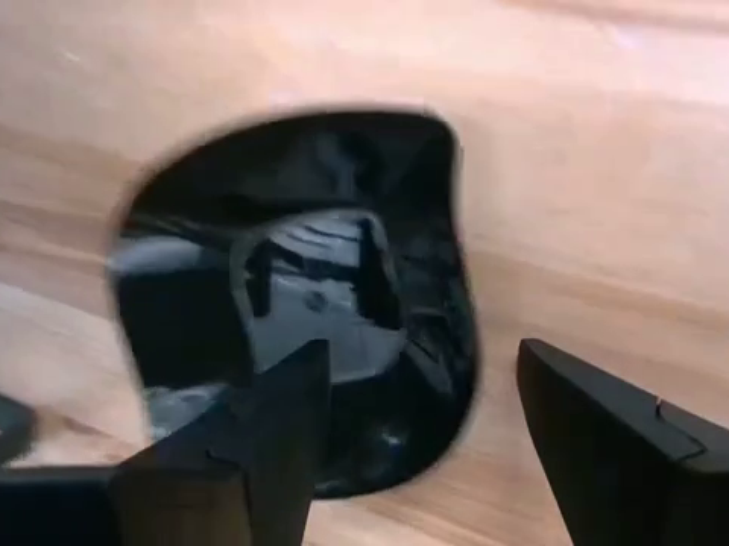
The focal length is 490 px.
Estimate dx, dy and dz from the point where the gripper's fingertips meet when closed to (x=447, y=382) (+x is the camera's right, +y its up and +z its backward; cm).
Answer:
(0.5, -0.8, -1.0)

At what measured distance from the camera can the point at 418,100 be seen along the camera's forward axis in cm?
10.8

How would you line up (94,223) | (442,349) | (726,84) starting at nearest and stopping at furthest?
(726,84) < (442,349) < (94,223)

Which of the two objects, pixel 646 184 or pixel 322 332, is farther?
pixel 322 332

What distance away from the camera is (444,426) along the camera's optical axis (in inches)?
4.82

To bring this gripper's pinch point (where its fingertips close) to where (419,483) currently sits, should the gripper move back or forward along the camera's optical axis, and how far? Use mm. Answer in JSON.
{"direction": "forward", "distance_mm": 24}

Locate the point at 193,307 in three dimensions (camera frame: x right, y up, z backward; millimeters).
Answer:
(-45, -9, -131)

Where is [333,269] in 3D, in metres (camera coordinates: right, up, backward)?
(-0.007, 0.001, -0.117)

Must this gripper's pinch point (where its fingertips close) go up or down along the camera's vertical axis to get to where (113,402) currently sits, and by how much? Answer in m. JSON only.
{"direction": "down", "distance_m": 0.025}

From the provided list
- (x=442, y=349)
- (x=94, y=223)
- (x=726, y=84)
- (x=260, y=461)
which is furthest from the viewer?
(x=94, y=223)

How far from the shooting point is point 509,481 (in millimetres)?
123

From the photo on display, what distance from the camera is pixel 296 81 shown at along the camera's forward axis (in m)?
0.117

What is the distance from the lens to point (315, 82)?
0.115 meters

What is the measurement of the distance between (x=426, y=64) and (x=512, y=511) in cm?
11.1

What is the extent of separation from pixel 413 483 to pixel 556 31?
0.375 feet

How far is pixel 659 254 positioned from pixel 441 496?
0.271 feet

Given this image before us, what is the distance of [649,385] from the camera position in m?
0.105

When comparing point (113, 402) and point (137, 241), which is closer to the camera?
point (137, 241)

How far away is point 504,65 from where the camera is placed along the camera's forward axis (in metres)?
0.099

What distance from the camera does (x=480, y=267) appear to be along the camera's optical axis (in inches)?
4.40

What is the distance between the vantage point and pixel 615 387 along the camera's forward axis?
0.077 meters

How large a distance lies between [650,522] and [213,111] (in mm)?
124

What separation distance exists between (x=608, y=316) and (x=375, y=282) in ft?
0.170

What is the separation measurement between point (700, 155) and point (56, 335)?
0.631 feet

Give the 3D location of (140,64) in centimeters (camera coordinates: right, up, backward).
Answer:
(-5.9, 5.5, -13.1)

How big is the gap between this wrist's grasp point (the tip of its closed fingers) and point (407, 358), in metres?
0.011
